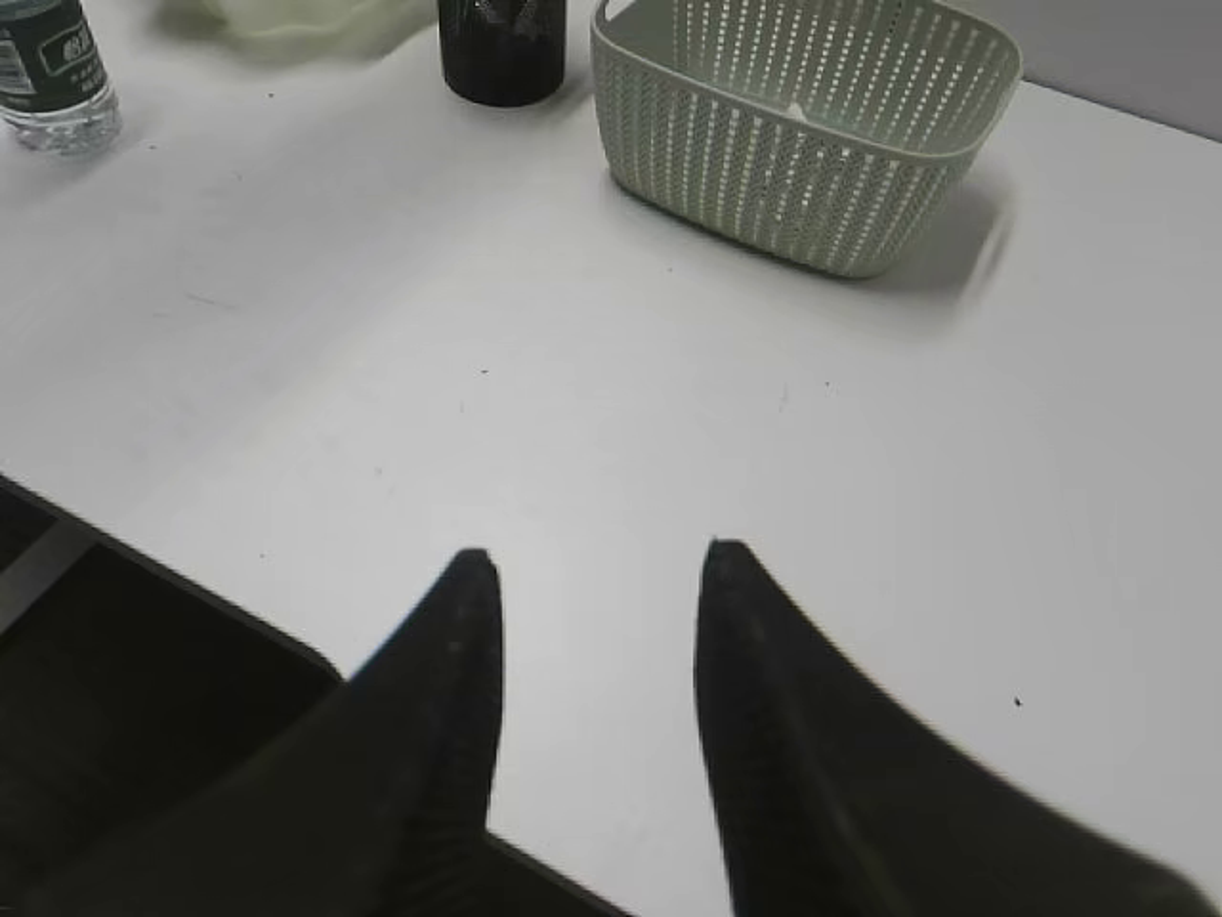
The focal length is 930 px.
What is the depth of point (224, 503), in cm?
38.9
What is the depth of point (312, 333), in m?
0.45
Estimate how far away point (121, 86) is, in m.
0.56
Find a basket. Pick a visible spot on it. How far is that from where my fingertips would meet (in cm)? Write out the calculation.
Where the fingertips would meet: pixel (606, 620), depth ≈ 12.1 cm
Basket: pixel (808, 128), depth ≈ 42.8 cm
Ahead = object depth - fingertip depth = 42.8 - 12.1 = 30.7 cm
Right of the fingertips ≈ 8.9 cm
Down from the fingertips ≈ -16.0 cm
Distance = √(ahead² + right² + down²) = √(30.7² + 8.9² + (-16.0)²) = 35.7 cm
